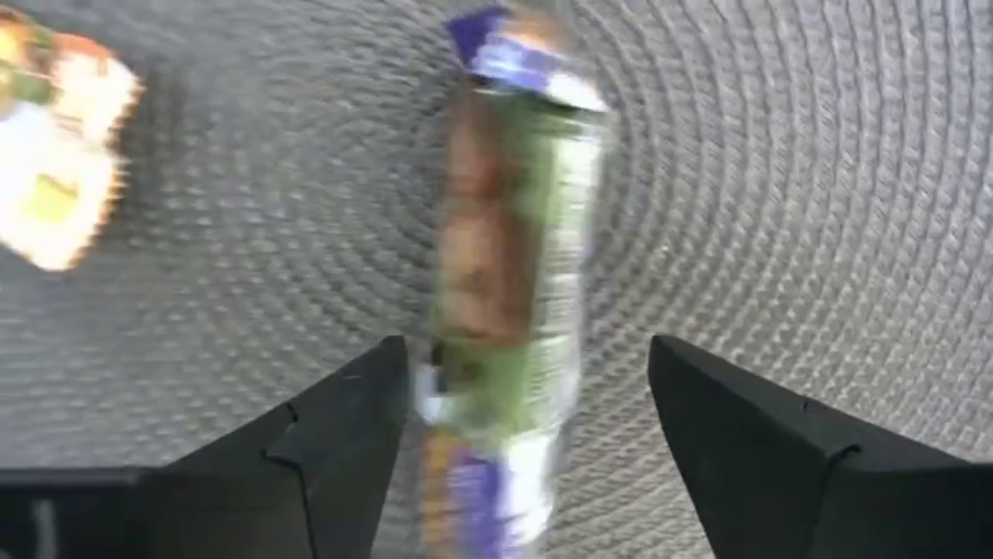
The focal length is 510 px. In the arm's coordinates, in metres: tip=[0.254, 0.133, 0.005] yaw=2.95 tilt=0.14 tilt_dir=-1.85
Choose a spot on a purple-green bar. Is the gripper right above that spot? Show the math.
Purple-green bar: pixel (512, 280)
Going straight down, the gripper lands at: (543, 364)
Gap right in the image: about -0.007 m
Gap up in the image: about 0.019 m
Image right, in the arm's axes = (cos(yaw), sin(yaw)) = (cos(2.95), sin(2.95)) = (-0.982, 0.190)
Image up, in the arm's axes = (-sin(yaw), cos(yaw)) = (-0.190, -0.982)
Move = gap right * image right + gap up * image up = -0.007 * (-0.982, 0.190) + 0.019 * (-0.190, -0.982) = (0.003, -0.020) m
Target = tip + move = (0.254, 0.133) + (0.003, -0.020) = (0.257, 0.113) m
Distance to move = sqrt(0.003^2 + (-0.020)^2) = 0.02022 m
Lined up (within 0.02 m)? 0.02022 >= 0.02, so no
